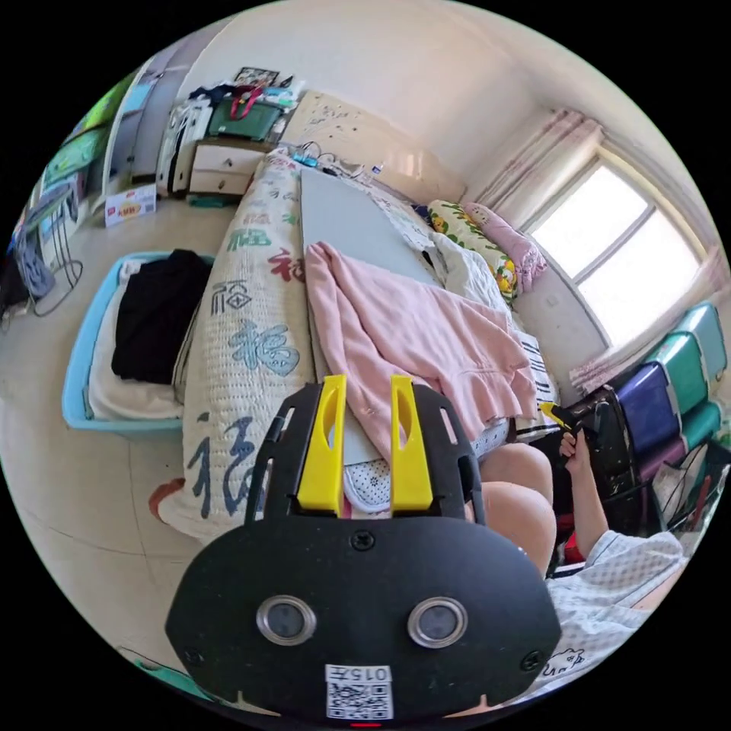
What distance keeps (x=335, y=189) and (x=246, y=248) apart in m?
0.879

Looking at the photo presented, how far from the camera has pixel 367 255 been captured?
548 millimetres

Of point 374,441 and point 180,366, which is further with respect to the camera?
point 180,366

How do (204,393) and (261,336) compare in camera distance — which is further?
(261,336)

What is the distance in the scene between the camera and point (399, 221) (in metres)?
1.077

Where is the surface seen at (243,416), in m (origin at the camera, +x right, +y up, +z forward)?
(-0.130, -0.046, 0.198)

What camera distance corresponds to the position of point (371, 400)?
0.250 meters

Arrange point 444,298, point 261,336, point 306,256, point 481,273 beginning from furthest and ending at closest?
1. point 481,273
2. point 444,298
3. point 306,256
4. point 261,336

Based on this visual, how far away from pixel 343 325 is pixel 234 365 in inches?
5.80

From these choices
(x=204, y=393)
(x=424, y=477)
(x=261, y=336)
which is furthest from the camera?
(x=261, y=336)

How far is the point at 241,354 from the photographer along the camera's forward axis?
0.235 meters

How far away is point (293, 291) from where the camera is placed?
1.125 ft

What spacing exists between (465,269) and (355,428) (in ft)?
2.572

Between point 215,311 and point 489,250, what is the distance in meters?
1.722

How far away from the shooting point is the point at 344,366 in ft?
0.852

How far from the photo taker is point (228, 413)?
195 mm

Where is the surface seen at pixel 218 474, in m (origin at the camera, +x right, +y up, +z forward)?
(-0.145, -0.099, 0.164)

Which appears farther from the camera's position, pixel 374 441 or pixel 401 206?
pixel 401 206

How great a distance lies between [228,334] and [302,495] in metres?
0.261

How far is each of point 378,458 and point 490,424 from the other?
29.4cm

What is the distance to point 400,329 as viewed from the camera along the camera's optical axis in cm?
34.8

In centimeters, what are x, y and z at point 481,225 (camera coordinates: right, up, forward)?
(98.2, 125.4, 143.5)

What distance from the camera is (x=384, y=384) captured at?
0.266 metres
